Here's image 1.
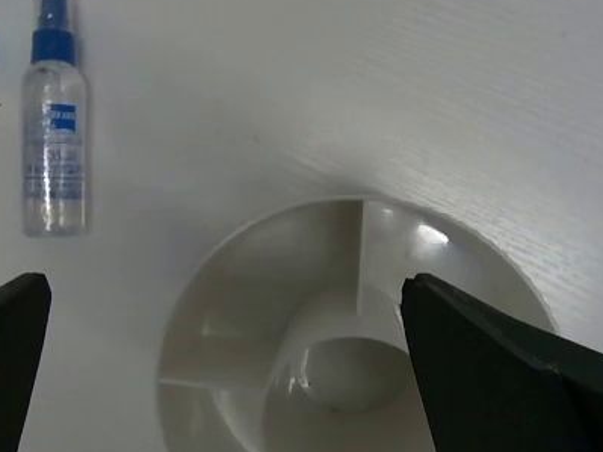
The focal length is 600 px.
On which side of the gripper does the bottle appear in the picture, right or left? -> Left.
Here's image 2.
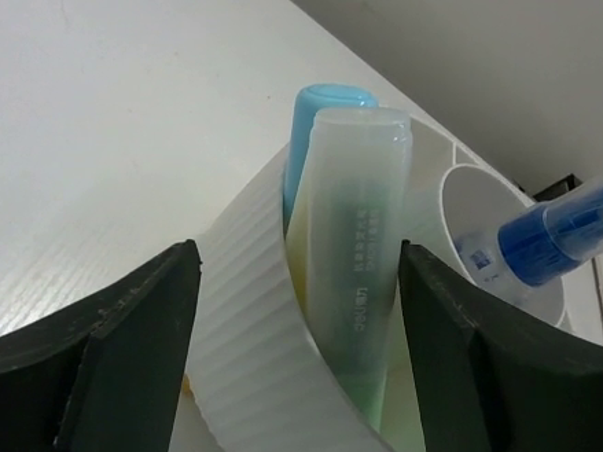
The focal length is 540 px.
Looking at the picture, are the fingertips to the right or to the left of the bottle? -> Left.
